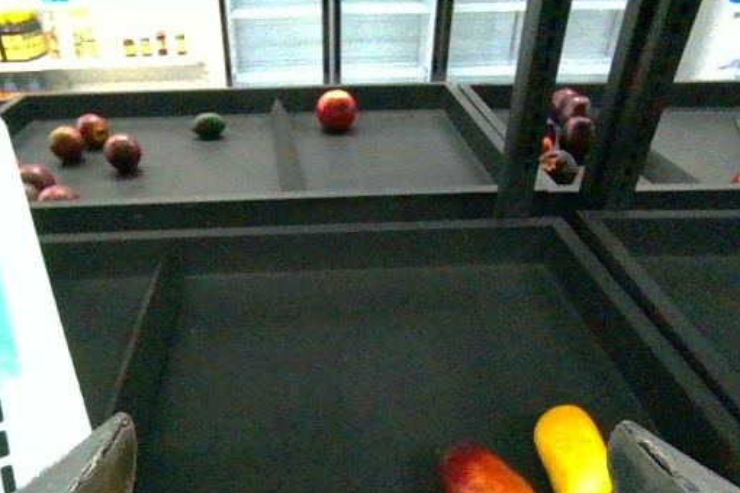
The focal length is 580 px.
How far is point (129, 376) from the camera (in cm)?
64.7
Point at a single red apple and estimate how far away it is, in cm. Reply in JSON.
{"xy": [335, 109], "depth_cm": 140.3}
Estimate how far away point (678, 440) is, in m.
0.59
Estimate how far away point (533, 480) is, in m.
0.57
